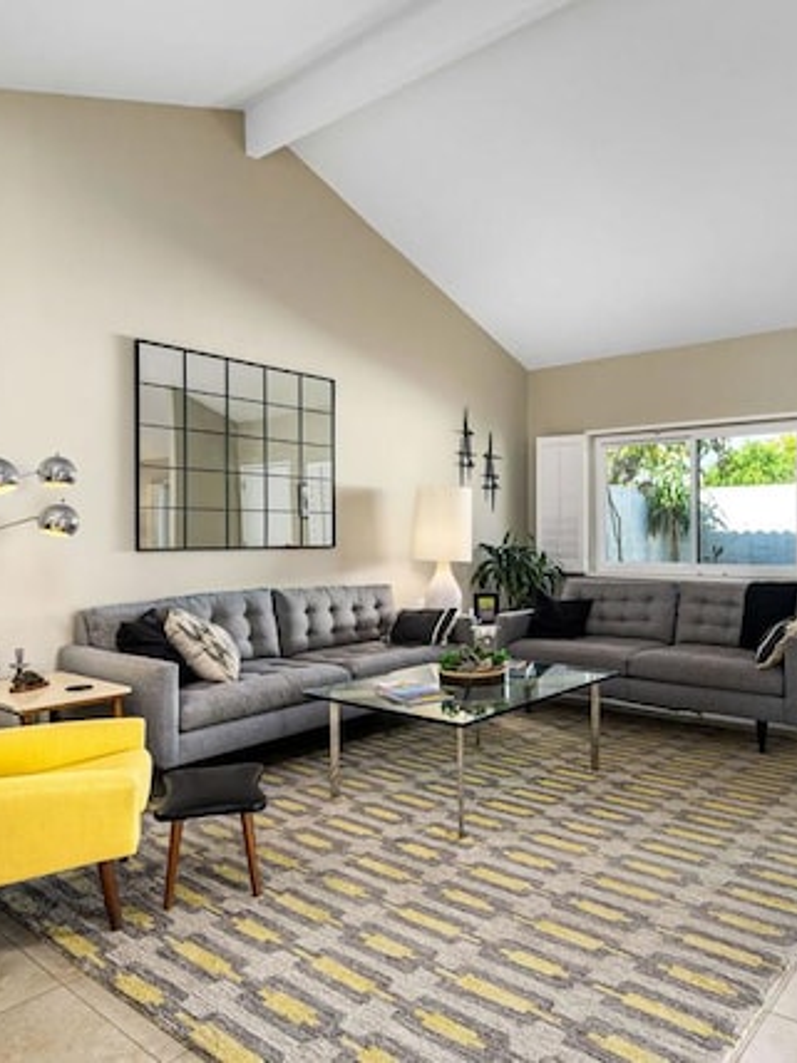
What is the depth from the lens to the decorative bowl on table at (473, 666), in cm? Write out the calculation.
Edges: (439, 665), (506, 665)
Actual size parallel to the image plane ≈ 31.1 cm
Size in the image = 506 − 439 = 67 px
Focal length ≈ 820 px
Distance from the camera = focal length × actual size / size in the image = 820 × 31.1 / 67 = 380.6 cm
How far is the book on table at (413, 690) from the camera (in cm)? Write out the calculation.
Edges: (377, 694), (442, 691)
Actual size parallel to the image plane ≈ 30.0 cm
Size in the image = √((442 − 377)² + (694 − 691)²) = 65 px
Distance from the camera = focal length × actual size / size in the image = 820 × 30.0 / 65 = 378.5 cm
